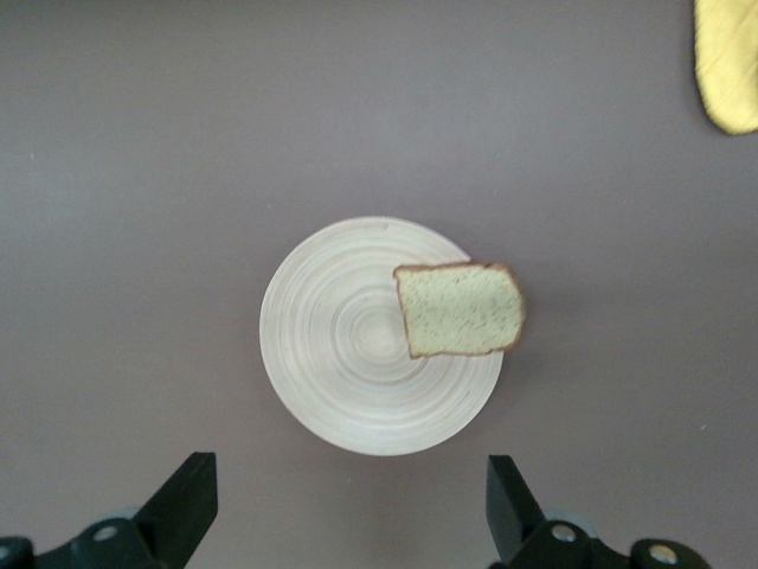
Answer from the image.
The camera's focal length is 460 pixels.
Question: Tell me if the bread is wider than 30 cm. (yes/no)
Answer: no

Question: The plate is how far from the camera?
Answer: approximately 59.6 cm

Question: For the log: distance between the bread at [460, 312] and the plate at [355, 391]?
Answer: approximately 17.8 cm

